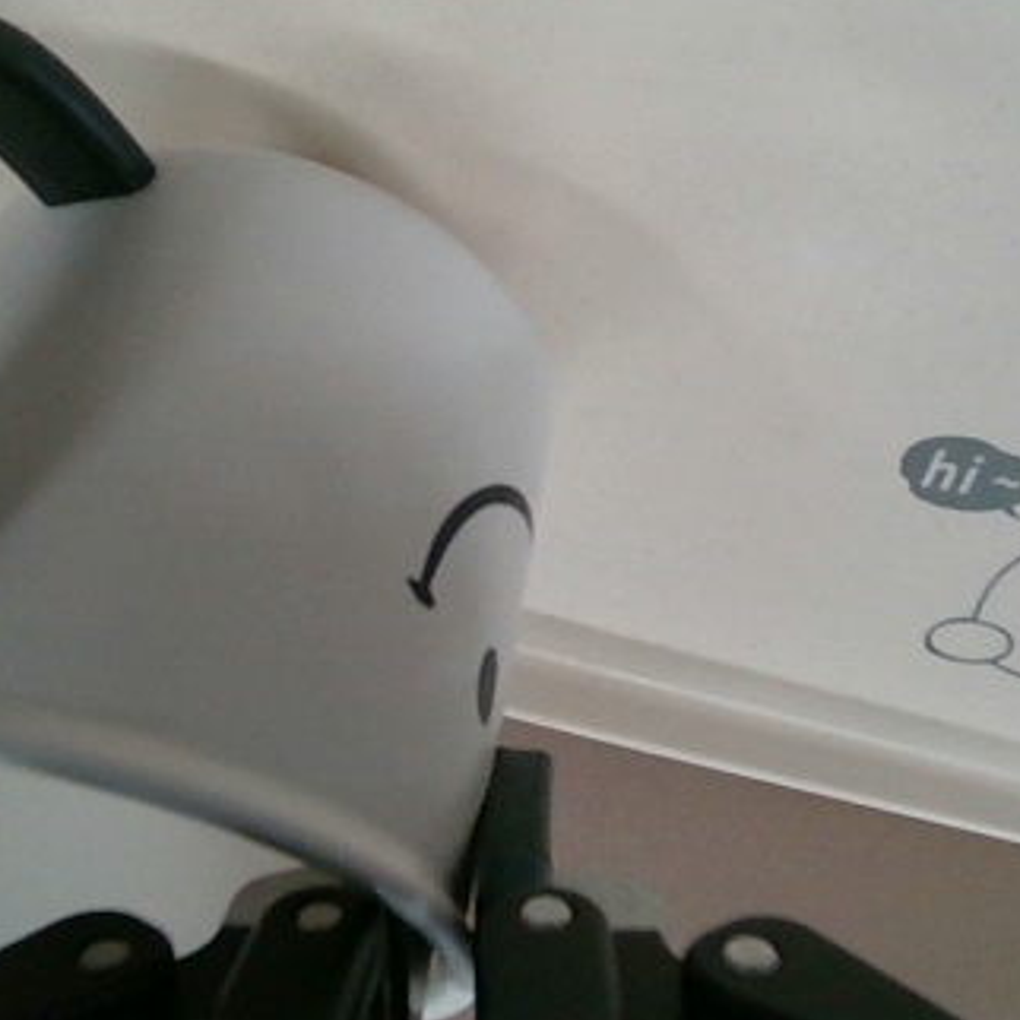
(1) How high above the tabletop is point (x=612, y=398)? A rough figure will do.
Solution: 0 inches
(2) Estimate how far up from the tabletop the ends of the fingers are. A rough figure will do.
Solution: 3 inches
